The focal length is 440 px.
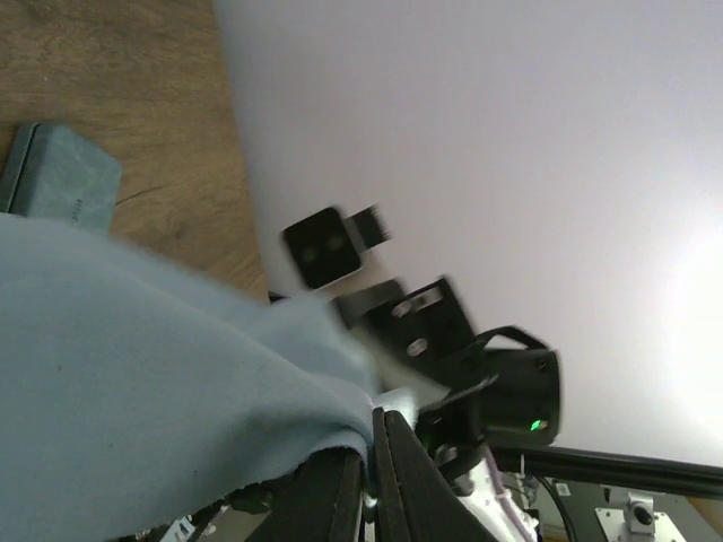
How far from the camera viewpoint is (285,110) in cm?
62.5

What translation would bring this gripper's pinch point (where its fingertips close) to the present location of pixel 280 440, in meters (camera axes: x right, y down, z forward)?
(-0.019, 0.001, 0.001)

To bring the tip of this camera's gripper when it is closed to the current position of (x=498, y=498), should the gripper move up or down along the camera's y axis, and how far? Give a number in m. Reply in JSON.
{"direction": "down", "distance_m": 0.171}

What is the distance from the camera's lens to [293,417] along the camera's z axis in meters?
0.09

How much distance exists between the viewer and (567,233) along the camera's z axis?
600mm

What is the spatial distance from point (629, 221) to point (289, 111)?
0.48 meters

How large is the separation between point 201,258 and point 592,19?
20.93 inches

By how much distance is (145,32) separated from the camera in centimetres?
43.8

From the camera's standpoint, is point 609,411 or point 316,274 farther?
point 609,411

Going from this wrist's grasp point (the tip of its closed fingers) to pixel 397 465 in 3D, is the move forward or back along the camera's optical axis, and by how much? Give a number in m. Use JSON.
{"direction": "back", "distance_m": 0.028}

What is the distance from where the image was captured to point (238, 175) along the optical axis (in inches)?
23.96

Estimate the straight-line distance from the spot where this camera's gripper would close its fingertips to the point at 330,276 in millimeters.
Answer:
170

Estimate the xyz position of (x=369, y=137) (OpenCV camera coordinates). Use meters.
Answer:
(0.005, -0.191, 0.613)

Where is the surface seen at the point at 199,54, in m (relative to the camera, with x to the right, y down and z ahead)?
(-0.198, -0.261, 0.520)

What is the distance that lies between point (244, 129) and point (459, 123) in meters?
0.31

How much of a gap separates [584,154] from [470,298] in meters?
0.25

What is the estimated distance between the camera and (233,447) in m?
0.09

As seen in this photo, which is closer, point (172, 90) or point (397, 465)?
point (397, 465)

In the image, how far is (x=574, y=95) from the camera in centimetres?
53.2

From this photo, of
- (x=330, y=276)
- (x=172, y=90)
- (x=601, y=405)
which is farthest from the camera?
(x=601, y=405)

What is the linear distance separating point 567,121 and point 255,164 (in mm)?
435

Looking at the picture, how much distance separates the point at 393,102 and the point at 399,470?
22.94 inches

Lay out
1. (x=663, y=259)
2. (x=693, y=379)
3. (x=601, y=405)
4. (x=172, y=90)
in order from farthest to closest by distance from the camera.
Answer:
1. (x=601, y=405)
2. (x=693, y=379)
3. (x=663, y=259)
4. (x=172, y=90)

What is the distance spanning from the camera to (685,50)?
19.21 inches

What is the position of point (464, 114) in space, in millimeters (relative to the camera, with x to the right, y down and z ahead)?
(128, -208, 572)

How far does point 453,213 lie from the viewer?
62.7 cm

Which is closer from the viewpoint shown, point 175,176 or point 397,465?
point 397,465
